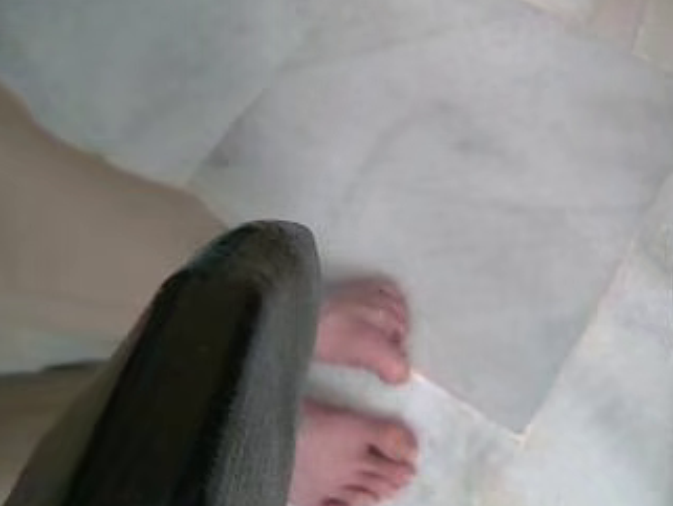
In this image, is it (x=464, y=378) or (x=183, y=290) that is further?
(x=464, y=378)

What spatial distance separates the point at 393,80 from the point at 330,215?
0.13 m

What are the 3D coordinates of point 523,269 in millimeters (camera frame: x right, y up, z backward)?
(156, -13, -705)

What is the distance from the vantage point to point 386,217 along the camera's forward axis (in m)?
0.75

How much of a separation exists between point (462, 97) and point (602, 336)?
24.0 cm

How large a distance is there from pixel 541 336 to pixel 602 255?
0.08 meters

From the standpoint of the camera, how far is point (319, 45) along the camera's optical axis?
2.619 feet

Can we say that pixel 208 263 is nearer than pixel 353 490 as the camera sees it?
Yes

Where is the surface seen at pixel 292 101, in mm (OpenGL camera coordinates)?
(-40, 143, -803)

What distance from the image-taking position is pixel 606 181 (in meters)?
0.69

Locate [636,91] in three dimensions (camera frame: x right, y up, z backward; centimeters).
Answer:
(25.4, 13.7, -69.2)

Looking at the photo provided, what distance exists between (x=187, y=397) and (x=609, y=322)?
2.138ft

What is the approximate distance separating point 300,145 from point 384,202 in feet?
0.33

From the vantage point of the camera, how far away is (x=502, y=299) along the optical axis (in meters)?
0.71

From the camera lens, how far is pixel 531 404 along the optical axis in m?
0.69

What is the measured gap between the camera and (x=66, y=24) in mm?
903

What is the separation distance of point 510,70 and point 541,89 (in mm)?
33

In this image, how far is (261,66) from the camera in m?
0.82

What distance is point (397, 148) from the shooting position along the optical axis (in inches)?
29.82

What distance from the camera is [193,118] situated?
2.761ft

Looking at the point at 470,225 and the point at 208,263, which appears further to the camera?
the point at 470,225
